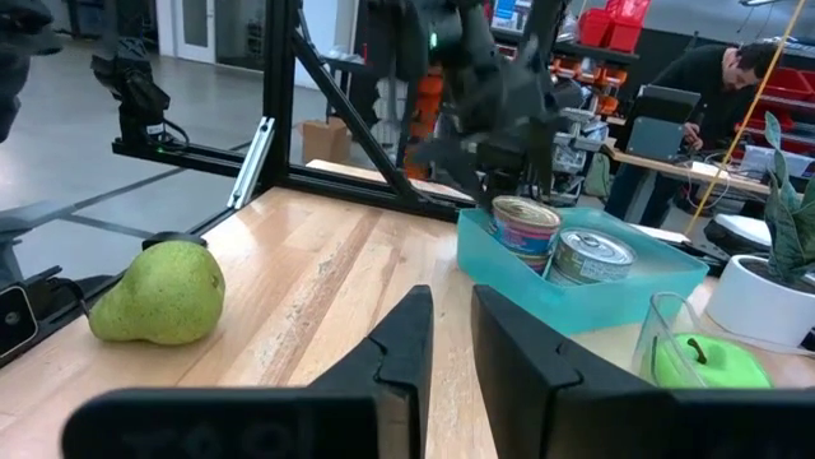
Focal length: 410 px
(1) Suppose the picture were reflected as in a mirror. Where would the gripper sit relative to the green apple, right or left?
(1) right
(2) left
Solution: 1
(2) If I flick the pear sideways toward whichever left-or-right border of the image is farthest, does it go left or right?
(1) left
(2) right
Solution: 2
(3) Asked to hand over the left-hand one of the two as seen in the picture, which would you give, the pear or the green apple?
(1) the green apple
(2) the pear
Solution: 2
